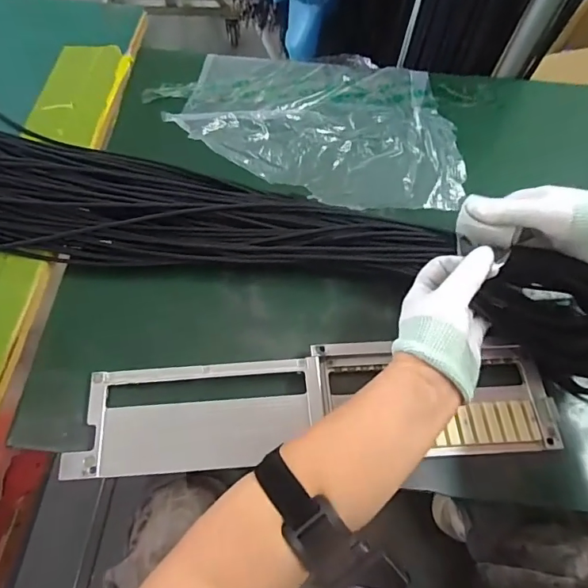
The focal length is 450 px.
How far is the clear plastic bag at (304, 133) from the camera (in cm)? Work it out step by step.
Opposite edges: (142, 102), (456, 127)
Real size: about 36.9 cm
Size in pixels = sqrt((456 - 142)^2 + (127 - 102)^2) = 315 px
Distance from the camera = focal length * real size / size in pixels = 450 * 36.9 / 315 = 52.7 cm
